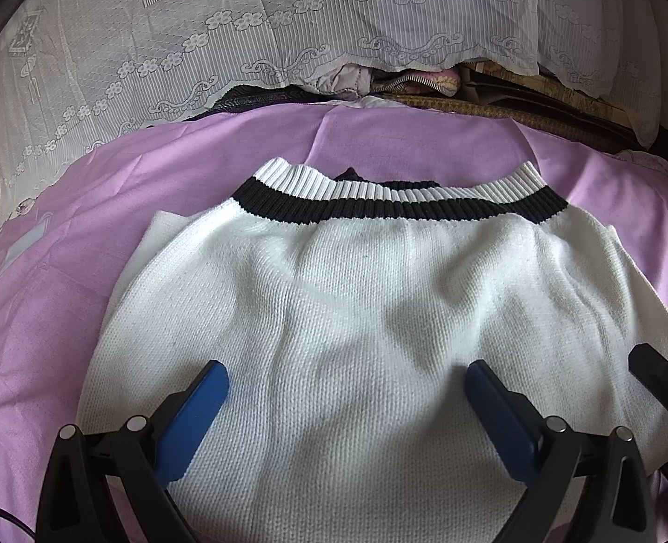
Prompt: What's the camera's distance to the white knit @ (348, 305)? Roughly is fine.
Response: 13 centimetres

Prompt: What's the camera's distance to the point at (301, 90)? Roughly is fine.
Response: 46 centimetres

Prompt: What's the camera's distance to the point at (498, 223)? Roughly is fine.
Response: 16 centimetres

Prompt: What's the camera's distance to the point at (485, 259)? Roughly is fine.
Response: 14 centimetres

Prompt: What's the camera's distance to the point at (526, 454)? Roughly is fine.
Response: 5 centimetres

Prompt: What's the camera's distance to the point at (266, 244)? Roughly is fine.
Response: 16 centimetres

